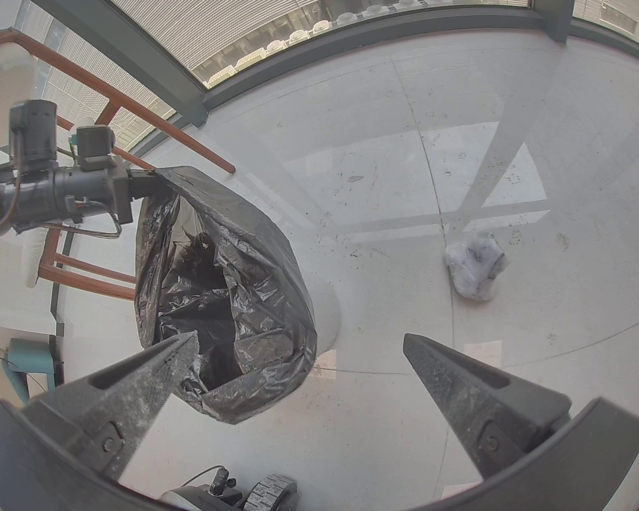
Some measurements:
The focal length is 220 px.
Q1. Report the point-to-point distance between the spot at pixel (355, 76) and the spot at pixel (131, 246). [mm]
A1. 1122

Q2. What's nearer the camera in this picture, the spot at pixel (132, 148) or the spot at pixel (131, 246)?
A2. spot at pixel (131, 246)

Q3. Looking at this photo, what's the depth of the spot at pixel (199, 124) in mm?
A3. 759

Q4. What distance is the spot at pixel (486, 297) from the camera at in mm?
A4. 310

